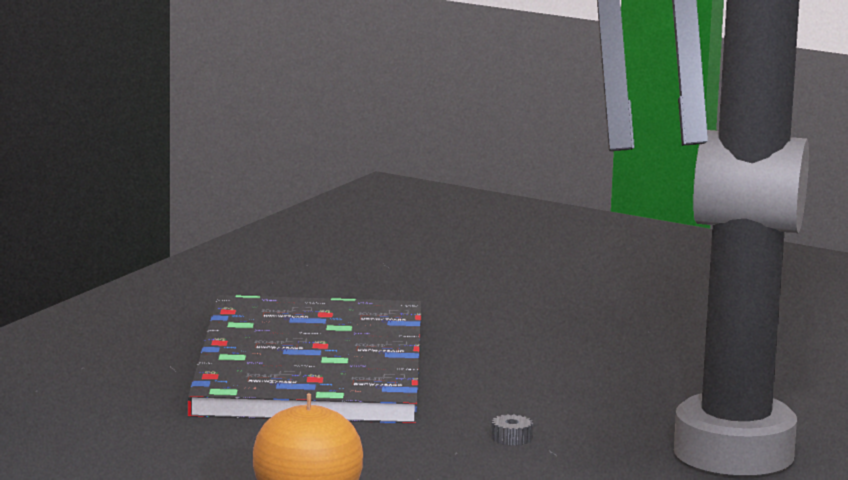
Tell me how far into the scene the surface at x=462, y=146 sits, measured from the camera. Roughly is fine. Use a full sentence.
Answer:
The surface at x=462, y=146 sits 5.1 m from the camera.
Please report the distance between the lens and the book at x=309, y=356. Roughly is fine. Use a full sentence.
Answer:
The camera sees the book at x=309, y=356 at a depth of 1.9 m.
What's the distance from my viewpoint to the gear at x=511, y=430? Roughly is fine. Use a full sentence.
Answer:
The camera depth at the gear at x=511, y=430 is 1.7 m.
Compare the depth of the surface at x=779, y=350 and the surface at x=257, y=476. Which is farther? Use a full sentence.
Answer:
Of the pair the surface at x=779, y=350 and the surface at x=257, y=476, the one farther out is the surface at x=779, y=350.
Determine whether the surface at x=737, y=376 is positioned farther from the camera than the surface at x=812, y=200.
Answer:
No.
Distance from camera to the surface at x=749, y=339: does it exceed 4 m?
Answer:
No.
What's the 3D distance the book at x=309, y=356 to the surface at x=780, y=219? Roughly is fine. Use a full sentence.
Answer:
Measured in 3D, the distance from the book at x=309, y=356 to the surface at x=780, y=219 is 0.4 m.
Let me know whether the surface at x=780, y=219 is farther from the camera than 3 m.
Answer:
No.
